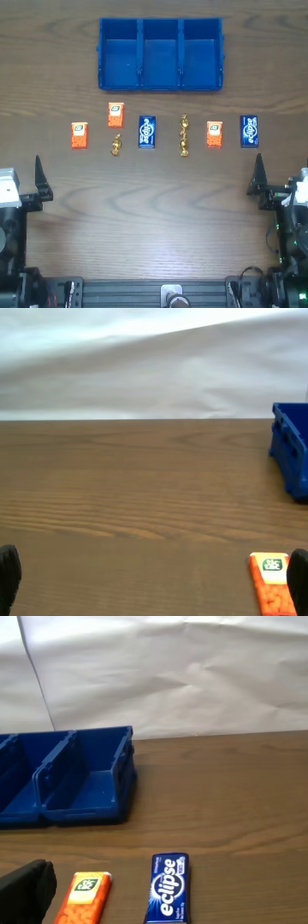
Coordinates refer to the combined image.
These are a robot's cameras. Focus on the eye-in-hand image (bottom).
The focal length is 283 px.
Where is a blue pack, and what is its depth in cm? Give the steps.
Pixel: (168, 889)
Endpoints: (151, 889), (188, 889)
Size in the image = 188 - 151 = 37 px
Actual size: about 3.5 cm
Depth = focal length * actual size / size in the image = 283 * 3.5 / 37 = 26.8 cm
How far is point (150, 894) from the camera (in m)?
0.26
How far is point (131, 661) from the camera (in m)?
0.54
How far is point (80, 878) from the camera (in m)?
0.29
